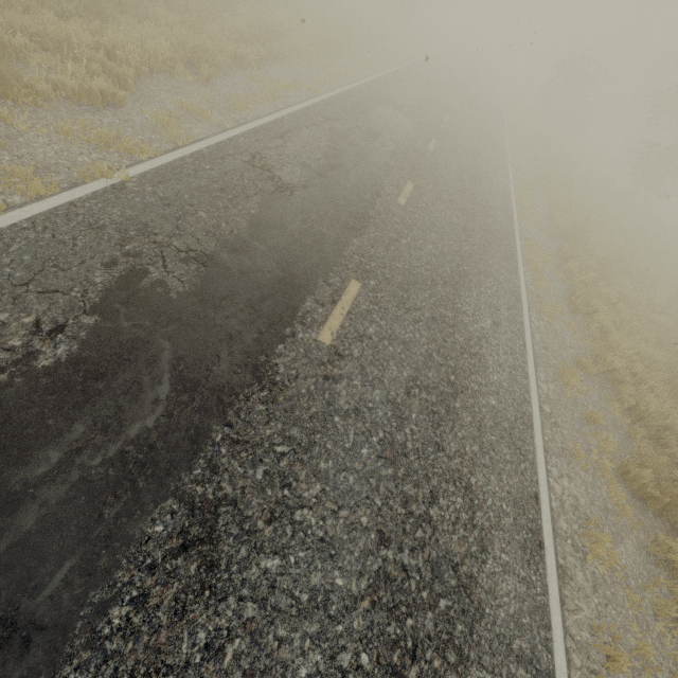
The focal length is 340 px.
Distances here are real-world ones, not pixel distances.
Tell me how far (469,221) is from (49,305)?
29.7ft

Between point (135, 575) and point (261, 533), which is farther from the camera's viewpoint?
point (261, 533)

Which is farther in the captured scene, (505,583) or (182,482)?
(505,583)

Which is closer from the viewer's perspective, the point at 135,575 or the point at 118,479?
the point at 135,575

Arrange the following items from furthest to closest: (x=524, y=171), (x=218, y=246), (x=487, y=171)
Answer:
(x=524, y=171) → (x=487, y=171) → (x=218, y=246)

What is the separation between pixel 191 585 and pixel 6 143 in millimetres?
5863

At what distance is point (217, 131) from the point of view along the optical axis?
6797 millimetres

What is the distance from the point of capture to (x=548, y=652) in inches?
132

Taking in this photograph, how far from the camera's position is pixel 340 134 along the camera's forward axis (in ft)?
29.5

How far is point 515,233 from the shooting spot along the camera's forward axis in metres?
10.4

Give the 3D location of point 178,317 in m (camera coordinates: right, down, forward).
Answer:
(-1.76, -0.24, 3.72)

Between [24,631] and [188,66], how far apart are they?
34.2 feet

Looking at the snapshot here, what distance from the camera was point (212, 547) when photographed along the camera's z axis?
2637 millimetres

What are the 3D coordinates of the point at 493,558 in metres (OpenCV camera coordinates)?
(1.66, 2.37, 3.66)

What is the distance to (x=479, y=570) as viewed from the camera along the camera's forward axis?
3.51 metres

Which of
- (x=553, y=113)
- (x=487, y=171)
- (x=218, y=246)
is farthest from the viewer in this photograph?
(x=553, y=113)

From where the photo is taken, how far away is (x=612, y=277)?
11305 mm

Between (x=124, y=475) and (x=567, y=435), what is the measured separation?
6461 mm

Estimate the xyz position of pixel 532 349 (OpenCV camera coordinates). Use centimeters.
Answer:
(386, 20, 676)

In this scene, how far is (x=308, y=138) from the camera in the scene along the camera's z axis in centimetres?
803
